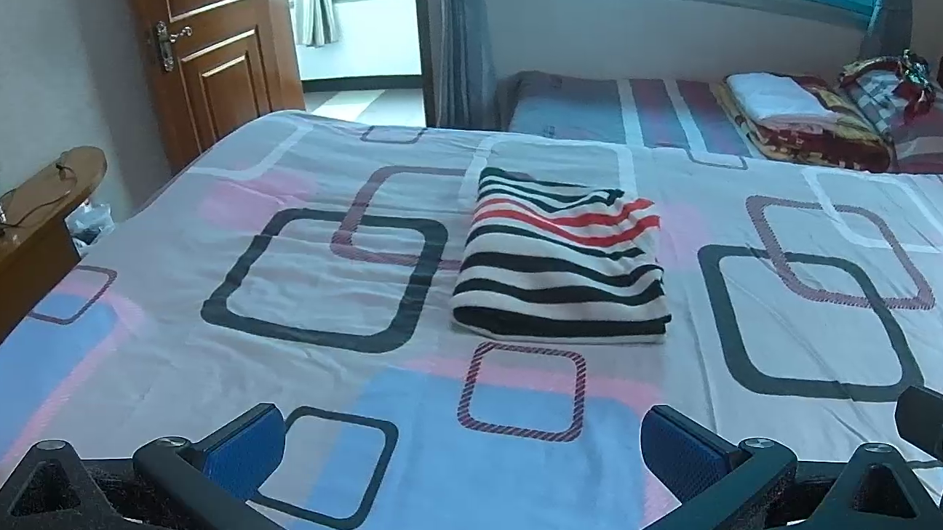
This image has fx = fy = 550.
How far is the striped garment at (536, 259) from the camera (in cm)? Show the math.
Physical size ≈ 21.8 cm
Edges: (464, 247), (663, 282)
Size in the image = sqrt((663 - 464)^2 + (282 - 247)^2) = 202 px
Distance from the camera = focal length * physical size / size in the image = 550 * 21.8 / 202 = 59.4 cm
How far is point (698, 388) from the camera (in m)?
0.498
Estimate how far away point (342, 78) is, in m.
3.606
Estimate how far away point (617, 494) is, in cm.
41.8
